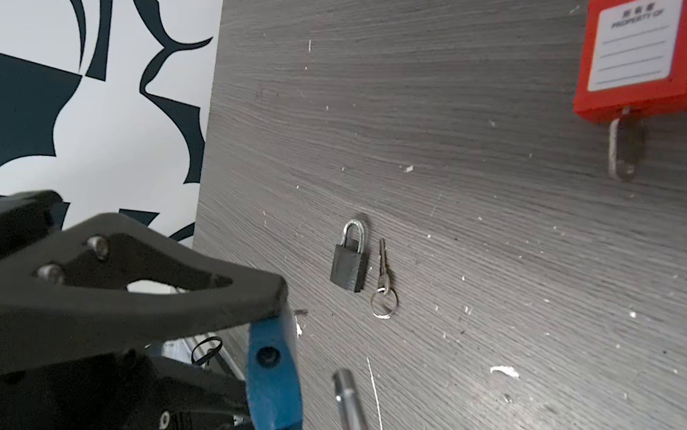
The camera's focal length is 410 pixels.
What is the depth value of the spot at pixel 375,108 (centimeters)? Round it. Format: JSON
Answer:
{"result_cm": 32}
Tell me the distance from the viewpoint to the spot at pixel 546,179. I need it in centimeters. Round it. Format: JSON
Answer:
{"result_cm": 22}
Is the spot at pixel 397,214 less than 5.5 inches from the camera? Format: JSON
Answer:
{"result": false}
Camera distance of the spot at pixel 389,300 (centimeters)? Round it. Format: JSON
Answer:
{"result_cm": 29}
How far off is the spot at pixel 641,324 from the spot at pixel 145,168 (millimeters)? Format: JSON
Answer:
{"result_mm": 639}
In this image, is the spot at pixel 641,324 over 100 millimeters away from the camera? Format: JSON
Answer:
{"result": true}
